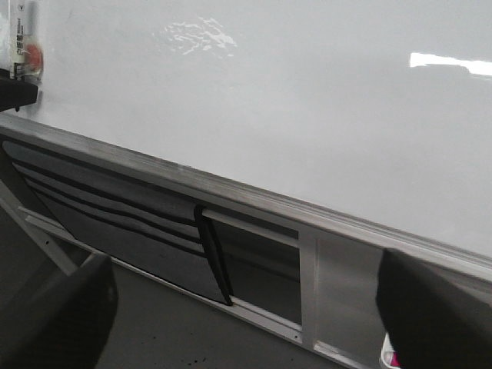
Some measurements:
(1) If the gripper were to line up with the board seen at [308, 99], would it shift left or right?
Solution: For alignment with the board seen at [308, 99], the direction of travel is right.
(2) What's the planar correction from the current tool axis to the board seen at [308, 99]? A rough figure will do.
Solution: To line the gripper up with the board seen at [308, 99] in its own frame, it should move 5 centimeters right and 2 centimeters up.
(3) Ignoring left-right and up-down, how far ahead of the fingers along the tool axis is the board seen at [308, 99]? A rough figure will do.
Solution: Along the tool axis, the board seen at [308, 99] sits beyond the tool tip by 20 centimeters.
